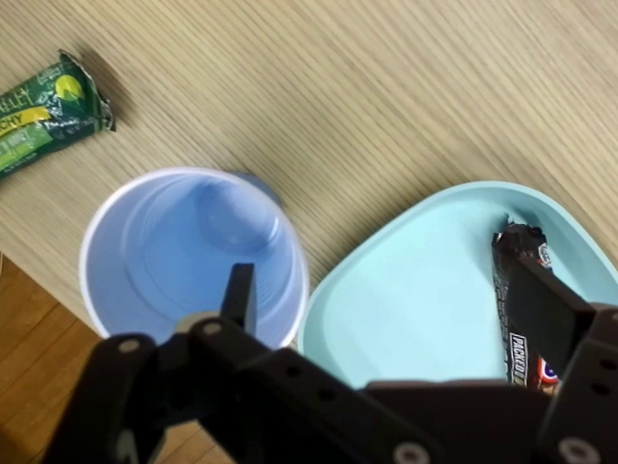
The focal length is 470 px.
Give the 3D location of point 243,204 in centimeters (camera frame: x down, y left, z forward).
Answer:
(-1.7, 4.1, 29.4)

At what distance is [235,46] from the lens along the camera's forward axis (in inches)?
10.93

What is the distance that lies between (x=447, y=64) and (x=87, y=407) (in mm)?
261

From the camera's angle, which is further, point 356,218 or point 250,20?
point 356,218

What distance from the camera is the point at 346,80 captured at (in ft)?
0.923

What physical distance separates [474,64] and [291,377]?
246 mm

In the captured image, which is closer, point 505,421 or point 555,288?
point 505,421

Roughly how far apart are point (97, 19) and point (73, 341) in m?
1.004

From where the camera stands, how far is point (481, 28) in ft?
0.898

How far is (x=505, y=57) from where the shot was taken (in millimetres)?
277

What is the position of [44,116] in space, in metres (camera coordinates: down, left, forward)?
(-0.065, 0.150, 0.262)

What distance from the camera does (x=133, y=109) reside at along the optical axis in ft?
0.942

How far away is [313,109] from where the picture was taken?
0.286m

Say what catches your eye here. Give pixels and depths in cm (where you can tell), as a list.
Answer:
- candy bar [518,352]: 30.3 cm
- green granola bar [13,133]: 26.5 cm
- turquoise dish [412,309]: 31.4 cm
- wood-grained bench [425,78]: 28.1 cm
- blue cup [161,238]

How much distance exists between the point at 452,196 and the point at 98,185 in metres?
0.221

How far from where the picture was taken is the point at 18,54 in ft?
0.921

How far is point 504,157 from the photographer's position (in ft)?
0.955

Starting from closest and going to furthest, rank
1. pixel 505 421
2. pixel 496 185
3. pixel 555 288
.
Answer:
pixel 505 421
pixel 555 288
pixel 496 185
